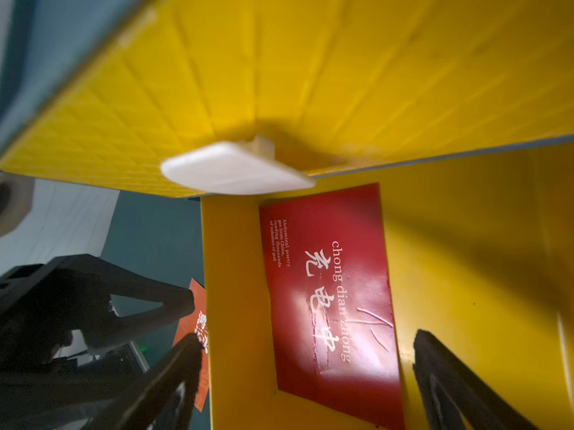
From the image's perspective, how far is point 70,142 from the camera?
0.209 feet

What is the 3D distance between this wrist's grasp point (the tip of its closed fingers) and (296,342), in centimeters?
10.6

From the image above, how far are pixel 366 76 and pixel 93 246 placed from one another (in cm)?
77.6

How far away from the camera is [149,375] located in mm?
83

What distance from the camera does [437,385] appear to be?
0.078 metres

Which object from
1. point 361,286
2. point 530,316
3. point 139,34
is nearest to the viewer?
point 139,34

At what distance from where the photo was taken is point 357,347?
16.3 cm

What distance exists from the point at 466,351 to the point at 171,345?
0.421m

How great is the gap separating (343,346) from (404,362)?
0.040m

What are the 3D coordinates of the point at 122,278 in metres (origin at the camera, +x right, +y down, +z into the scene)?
(-0.108, 0.039, 0.166)

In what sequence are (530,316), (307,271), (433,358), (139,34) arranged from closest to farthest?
1. (139,34)
2. (433,358)
3. (530,316)
4. (307,271)

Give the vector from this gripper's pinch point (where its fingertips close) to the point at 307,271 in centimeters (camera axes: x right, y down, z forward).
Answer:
(1.1, -0.9, 9.2)

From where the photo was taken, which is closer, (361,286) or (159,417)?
(159,417)

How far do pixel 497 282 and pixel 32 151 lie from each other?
0.644 feet

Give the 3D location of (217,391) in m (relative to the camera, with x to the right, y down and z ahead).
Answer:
(-0.045, 0.109, 0.163)

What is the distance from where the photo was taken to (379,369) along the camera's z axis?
0.506 ft

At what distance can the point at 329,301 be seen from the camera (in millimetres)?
176

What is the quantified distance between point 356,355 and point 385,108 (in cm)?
16.1

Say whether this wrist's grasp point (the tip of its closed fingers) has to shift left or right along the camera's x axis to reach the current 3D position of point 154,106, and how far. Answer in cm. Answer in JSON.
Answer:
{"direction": "left", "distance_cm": 3.3}

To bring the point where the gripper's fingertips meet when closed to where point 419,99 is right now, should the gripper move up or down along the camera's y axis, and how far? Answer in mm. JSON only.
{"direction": "up", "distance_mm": 71}

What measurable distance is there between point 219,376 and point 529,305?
0.606ft

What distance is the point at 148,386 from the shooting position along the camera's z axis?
79 millimetres

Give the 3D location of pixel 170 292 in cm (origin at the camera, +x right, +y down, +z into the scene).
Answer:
(-8.3, 5.1, 17.8)

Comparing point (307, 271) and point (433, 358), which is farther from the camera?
point (307, 271)

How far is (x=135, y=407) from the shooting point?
0.238 feet

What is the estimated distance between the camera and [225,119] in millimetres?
55

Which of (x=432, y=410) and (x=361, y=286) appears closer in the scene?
(x=432, y=410)
